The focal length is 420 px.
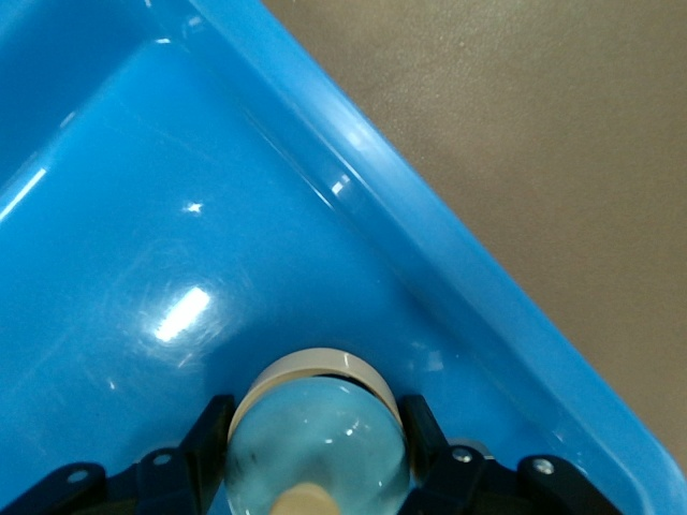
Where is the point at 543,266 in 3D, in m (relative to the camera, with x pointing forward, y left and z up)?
(0.147, -0.070, -0.003)

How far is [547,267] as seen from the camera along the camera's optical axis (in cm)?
14.7

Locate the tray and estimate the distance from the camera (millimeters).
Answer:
(129, 214), 146 millimeters

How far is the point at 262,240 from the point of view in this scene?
0.15 meters

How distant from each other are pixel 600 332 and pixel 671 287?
0.03 m

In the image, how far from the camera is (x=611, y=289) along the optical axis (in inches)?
5.83

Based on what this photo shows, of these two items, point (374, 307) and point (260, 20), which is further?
point (374, 307)

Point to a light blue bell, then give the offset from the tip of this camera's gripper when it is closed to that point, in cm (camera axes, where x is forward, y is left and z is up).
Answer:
(318, 460), offset (-4.7, -0.3, 0.3)

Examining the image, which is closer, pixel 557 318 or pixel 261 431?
pixel 261 431

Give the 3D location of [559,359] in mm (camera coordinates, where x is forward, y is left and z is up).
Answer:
(117, -61, -29)

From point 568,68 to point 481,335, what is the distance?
0.312 ft

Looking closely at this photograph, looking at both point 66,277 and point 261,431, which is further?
point 66,277

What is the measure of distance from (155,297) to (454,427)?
4.69 inches

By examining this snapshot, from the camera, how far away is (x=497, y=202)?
145 mm

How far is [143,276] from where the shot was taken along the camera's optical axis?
14.8 cm

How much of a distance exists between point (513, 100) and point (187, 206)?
11.9cm

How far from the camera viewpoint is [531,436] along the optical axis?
15.1 cm

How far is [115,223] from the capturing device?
14.6cm

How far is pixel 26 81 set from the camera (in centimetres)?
12.3
